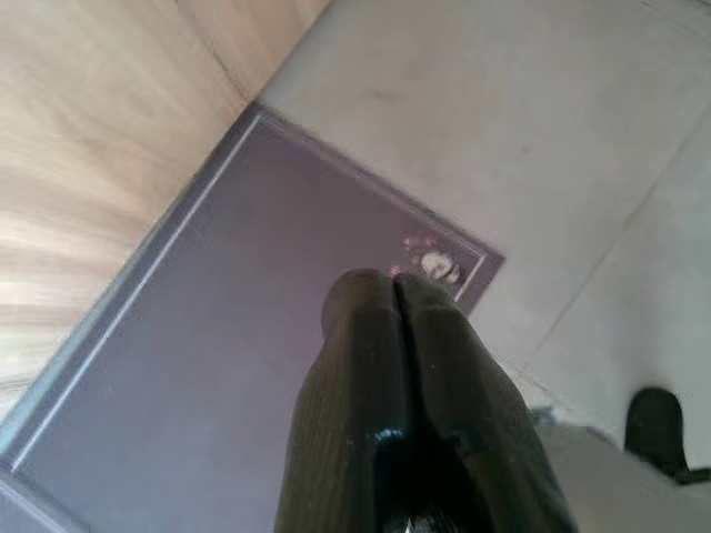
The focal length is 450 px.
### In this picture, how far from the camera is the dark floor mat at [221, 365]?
I'd estimate 665 millimetres.

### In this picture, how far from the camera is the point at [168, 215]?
I'd estimate 654 millimetres.

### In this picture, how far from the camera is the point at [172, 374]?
I'd estimate 671 millimetres.

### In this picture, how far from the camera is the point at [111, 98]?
I'd estimate 426 millimetres.

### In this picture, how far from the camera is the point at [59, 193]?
I'd estimate 442 millimetres.

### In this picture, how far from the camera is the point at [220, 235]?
I'd estimate 689 millimetres.

